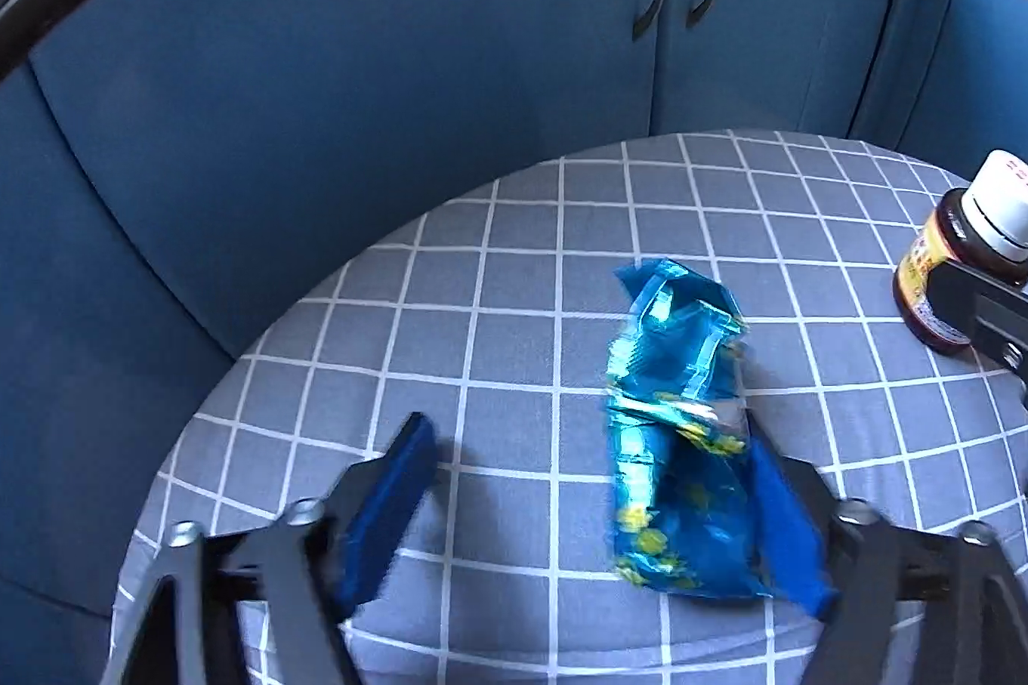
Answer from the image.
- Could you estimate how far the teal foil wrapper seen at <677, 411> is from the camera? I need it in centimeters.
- roughly 9.5 centimeters
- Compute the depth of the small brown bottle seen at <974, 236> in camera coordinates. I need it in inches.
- roughly 4.2 inches
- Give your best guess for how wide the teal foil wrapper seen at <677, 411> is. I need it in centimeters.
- roughly 3.0 centimeters
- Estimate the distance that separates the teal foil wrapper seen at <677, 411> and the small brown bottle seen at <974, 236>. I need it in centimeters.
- roughly 11.2 centimeters
